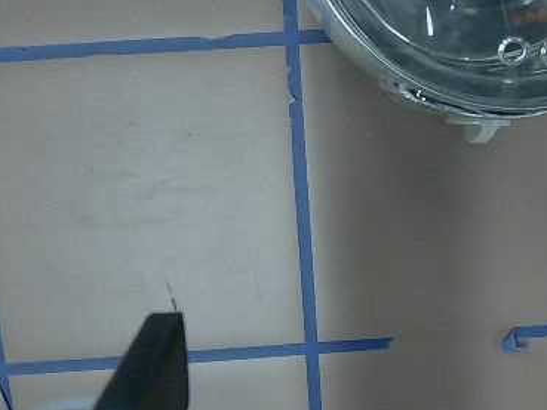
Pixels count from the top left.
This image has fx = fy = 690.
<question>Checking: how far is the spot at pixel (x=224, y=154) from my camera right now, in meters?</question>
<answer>About 0.513 meters.</answer>
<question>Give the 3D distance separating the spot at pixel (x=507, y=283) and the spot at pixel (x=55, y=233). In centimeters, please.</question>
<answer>Roughly 34.3 centimeters.</answer>
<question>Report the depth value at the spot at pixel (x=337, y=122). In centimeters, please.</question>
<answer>The spot at pixel (x=337, y=122) sits about 50.2 centimeters away.</answer>
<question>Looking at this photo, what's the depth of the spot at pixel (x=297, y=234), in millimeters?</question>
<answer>It's about 525 millimeters away.</answer>
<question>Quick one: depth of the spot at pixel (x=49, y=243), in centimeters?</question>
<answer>Somewhere near 53.8 centimeters.</answer>
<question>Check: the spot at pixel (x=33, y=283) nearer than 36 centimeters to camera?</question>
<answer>nope</answer>
